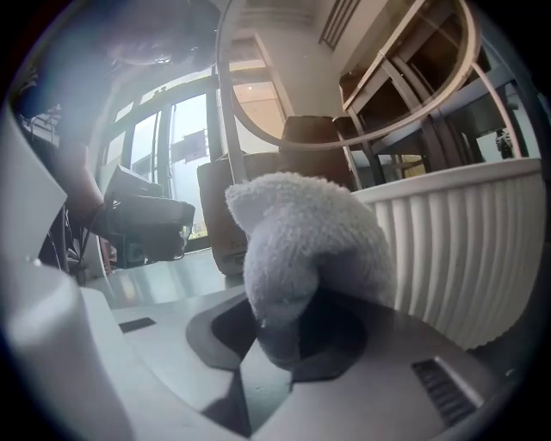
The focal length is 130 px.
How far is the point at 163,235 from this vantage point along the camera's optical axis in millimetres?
149

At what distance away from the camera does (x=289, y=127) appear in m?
0.56

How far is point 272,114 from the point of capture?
5.316 ft

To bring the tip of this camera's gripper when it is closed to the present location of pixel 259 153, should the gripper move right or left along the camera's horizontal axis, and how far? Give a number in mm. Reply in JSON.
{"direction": "left", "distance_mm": 65}

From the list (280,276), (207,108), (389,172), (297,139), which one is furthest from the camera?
(207,108)

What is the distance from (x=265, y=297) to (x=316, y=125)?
2.600 ft

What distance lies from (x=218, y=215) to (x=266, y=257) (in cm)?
49.2

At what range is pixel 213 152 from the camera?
1.47 metres

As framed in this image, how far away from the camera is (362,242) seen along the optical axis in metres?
0.06

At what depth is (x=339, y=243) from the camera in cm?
6.1

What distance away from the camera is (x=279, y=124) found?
163.2 centimetres

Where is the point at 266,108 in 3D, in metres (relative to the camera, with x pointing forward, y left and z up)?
(1.610, 0.142, 1.713)

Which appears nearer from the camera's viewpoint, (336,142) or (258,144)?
(336,142)

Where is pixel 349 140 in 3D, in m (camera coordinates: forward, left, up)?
(0.450, -0.310, 0.334)

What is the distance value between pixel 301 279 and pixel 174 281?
28.68 inches

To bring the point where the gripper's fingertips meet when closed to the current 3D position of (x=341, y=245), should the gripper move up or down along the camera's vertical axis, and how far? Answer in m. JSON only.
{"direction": "up", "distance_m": 0.040}

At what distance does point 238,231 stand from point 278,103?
2124 mm

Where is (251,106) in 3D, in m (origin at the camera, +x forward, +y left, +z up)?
(1.582, 0.364, 1.737)

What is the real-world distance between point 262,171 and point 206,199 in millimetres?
261

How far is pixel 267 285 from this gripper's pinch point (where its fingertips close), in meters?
0.05

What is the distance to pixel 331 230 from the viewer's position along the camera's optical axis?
61 mm

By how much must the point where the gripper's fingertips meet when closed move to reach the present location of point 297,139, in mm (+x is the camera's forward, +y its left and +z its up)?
(459, -112, 449)

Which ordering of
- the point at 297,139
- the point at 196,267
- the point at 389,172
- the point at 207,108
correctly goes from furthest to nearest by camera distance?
1. the point at 207,108
2. the point at 389,172
3. the point at 196,267
4. the point at 297,139

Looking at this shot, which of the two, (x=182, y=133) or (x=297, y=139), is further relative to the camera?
(x=182, y=133)

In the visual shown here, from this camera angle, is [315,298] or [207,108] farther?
[207,108]

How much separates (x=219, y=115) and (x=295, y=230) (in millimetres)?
2211

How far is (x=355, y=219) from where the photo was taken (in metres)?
0.06
